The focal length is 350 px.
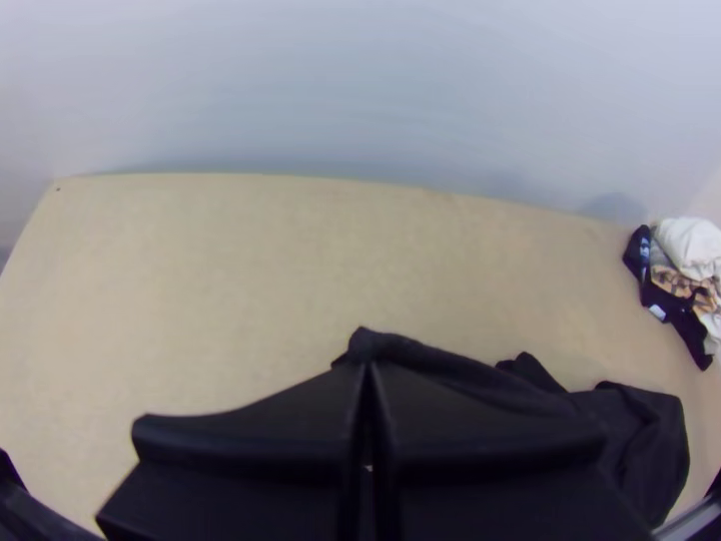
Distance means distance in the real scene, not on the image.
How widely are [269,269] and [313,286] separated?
49mm

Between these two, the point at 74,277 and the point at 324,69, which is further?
the point at 324,69

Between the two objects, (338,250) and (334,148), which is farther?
(334,148)

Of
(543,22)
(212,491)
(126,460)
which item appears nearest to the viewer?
(212,491)

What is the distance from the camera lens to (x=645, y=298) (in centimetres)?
43.5

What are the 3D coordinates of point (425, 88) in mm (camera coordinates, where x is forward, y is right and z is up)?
(401, 83, 237)

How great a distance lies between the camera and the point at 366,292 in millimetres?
350

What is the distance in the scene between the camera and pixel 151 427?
39mm

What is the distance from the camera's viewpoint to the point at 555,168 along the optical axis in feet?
1.73

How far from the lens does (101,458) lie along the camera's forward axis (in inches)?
7.50

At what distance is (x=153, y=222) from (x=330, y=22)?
0.31 metres

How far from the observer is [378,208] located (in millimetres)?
435

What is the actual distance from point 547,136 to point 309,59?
383 millimetres

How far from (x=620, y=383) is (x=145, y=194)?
65.8cm

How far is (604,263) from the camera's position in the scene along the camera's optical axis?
1.578ft

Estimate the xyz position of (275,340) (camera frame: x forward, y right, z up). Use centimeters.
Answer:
(29.7, -7.5, -6.2)

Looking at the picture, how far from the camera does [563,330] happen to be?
37.2 centimetres

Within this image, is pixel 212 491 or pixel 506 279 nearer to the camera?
pixel 212 491

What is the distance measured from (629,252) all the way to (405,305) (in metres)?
0.48

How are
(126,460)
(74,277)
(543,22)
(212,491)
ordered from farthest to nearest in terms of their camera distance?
(543,22) → (74,277) → (126,460) → (212,491)

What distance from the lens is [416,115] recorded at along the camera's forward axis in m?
0.43

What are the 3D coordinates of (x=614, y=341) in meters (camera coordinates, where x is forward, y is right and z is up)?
(0.377, 0.351, -0.096)

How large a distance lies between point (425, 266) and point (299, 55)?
11.44 inches
